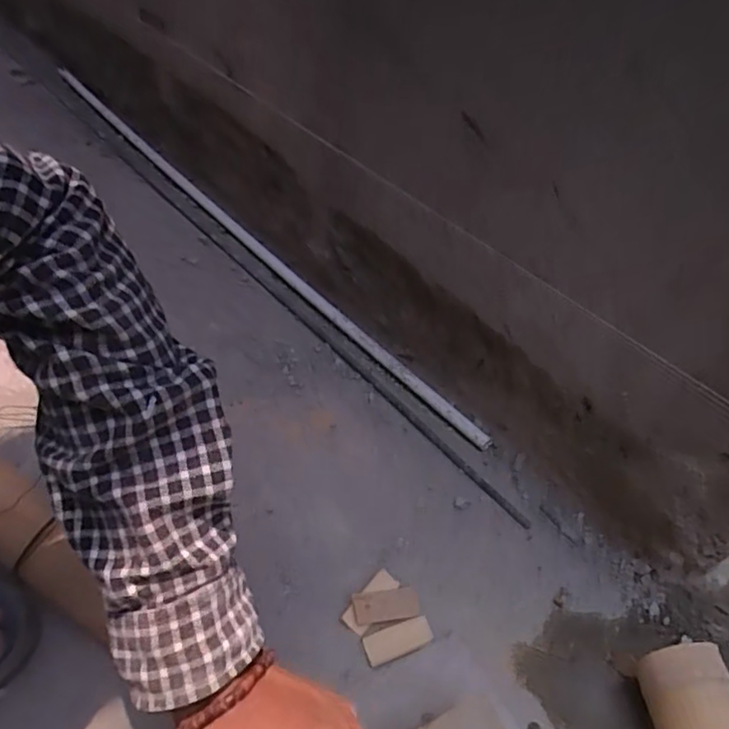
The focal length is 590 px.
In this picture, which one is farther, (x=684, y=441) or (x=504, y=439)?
(x=504, y=439)

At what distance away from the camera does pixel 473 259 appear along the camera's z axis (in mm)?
546

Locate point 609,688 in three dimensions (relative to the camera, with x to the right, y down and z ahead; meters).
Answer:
(0.213, 0.281, 0.515)

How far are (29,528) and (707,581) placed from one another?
62.4cm

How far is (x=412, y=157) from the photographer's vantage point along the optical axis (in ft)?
2.333

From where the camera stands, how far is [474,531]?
60.6 cm

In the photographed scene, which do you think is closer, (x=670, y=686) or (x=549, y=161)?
(x=670, y=686)

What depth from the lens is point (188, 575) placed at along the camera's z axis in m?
0.288

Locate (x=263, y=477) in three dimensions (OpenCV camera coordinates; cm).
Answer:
(-10.7, 11.9, 62.4)

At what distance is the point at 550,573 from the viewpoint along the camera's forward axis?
58.3 centimetres

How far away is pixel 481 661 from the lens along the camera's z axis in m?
0.511

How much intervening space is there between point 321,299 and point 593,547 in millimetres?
449

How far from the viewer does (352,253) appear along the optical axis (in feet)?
2.416

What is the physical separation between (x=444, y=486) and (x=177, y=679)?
0.396 metres

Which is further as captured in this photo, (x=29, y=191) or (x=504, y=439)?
(x=504, y=439)

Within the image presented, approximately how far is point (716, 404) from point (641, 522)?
169 mm

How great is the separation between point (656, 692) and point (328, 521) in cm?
31.1

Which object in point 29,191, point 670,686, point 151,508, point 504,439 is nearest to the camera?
point 29,191

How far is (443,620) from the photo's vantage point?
0.531 meters

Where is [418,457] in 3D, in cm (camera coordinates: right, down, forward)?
(6.0, 10.5, 66.7)

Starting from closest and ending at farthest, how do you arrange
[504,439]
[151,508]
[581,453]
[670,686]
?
1. [151,508]
2. [670,686]
3. [581,453]
4. [504,439]

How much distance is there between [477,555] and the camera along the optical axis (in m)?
0.584

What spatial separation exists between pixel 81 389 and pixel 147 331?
1.59 inches
